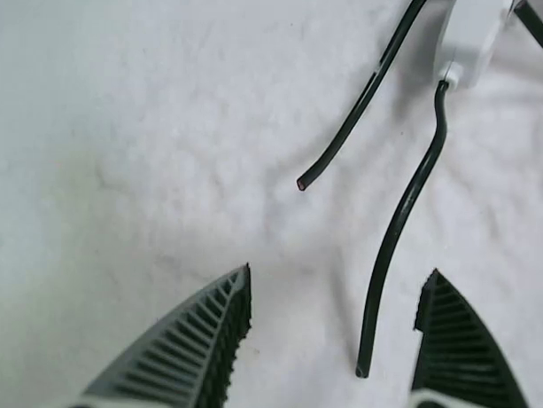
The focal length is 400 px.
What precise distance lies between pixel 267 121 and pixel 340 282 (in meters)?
0.070

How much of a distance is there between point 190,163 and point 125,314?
67 millimetres

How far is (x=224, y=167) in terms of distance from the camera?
16.6cm

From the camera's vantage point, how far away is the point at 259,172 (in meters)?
0.164

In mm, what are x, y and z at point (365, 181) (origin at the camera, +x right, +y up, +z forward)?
(36, 9, 157)

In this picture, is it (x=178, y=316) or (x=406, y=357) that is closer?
(x=178, y=316)

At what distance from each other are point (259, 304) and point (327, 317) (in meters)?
0.026

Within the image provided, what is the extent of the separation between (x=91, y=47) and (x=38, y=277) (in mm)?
105

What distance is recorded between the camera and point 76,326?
0.546 ft

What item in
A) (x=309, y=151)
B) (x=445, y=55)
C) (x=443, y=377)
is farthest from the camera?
(x=309, y=151)

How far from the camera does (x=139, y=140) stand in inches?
6.84

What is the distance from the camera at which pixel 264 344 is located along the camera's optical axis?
0.154 metres

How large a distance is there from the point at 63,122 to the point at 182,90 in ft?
0.188

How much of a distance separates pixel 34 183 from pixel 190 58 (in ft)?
0.290

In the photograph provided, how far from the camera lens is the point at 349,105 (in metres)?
0.162

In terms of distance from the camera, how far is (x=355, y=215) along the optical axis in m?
0.156

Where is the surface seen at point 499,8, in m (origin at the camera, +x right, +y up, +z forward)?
(0.075, 0.065, 0.134)

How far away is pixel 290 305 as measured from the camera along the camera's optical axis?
0.508ft

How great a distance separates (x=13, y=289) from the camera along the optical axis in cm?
17.3

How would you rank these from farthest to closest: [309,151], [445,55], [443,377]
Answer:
[309,151], [445,55], [443,377]

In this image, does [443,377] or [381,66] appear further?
[381,66]

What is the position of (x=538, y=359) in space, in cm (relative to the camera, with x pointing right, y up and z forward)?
(9.3, -5.4, 14.2)
